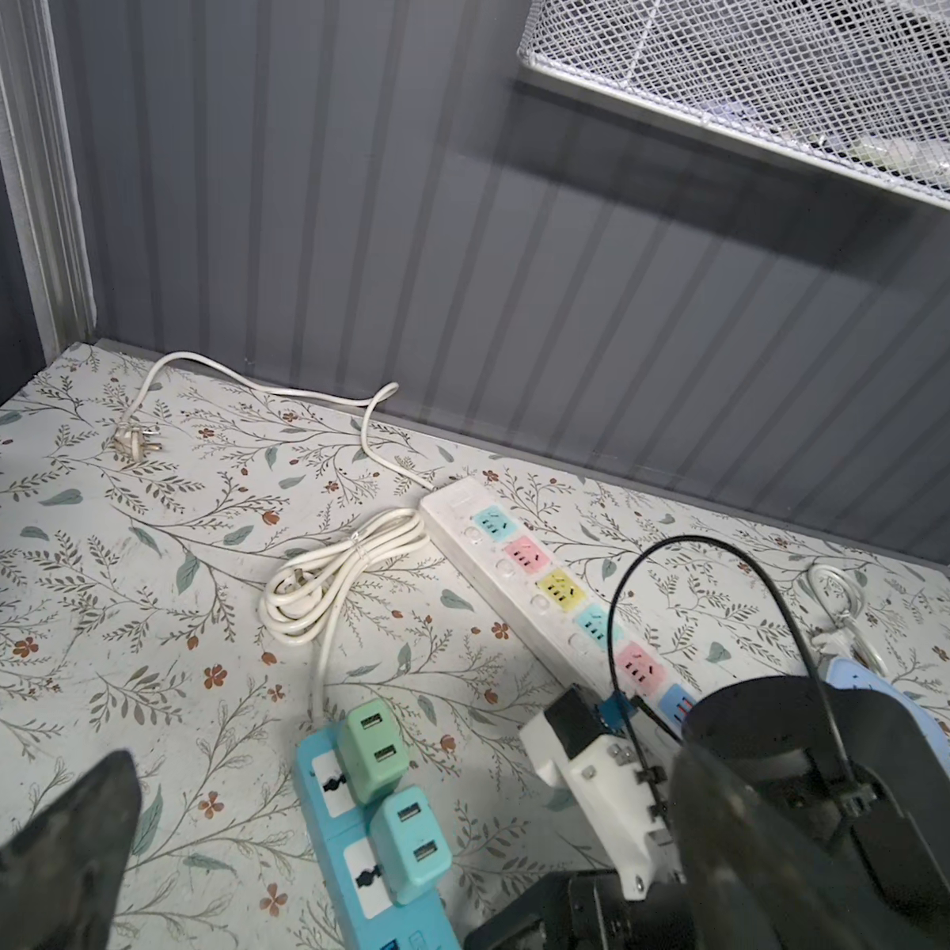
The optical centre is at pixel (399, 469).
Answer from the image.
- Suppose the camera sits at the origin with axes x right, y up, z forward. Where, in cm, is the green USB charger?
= (-1.8, -14.0, 29.6)
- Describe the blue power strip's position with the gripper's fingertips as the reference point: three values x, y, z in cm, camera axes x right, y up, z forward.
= (-2.2, -15.9, 18.9)
